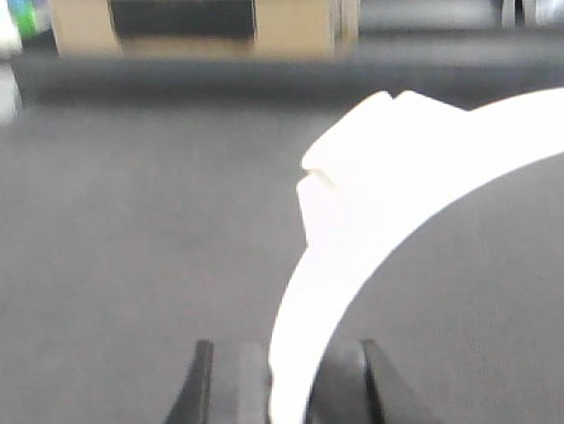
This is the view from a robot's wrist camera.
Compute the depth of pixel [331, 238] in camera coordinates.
The depth of pixel [331, 238] is 4.4 inches.
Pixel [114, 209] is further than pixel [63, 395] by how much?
Pixel [114, 209] is farther from the camera than pixel [63, 395] by 9.4 inches.
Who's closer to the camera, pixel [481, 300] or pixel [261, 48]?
Of pixel [261, 48] and pixel [481, 300], the one nearer the lens is pixel [481, 300].
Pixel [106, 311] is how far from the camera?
The camera depth at pixel [106, 311] is 24.0 inches.
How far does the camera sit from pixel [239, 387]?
In this image, the depth of pixel [239, 387] is roughly 3.8 inches.
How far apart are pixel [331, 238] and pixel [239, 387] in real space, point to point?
The segment joining pixel [331, 238] and pixel [239, 387] has a length of 1.2 inches.
